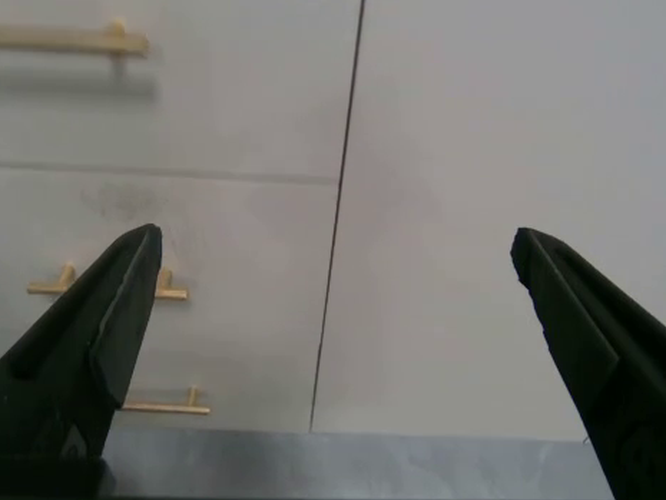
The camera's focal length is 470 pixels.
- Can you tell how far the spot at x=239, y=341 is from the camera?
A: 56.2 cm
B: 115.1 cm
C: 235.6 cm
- A
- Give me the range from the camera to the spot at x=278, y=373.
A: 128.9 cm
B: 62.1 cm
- B
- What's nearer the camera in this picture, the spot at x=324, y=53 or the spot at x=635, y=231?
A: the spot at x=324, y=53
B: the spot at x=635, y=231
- A
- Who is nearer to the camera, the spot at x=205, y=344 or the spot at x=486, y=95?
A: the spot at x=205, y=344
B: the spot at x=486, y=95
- B
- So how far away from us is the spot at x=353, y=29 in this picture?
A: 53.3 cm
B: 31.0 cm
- B
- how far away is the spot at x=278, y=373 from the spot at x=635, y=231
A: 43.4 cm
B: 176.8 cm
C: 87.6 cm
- A
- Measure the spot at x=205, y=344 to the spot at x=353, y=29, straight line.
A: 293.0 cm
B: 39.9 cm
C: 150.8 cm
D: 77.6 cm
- B
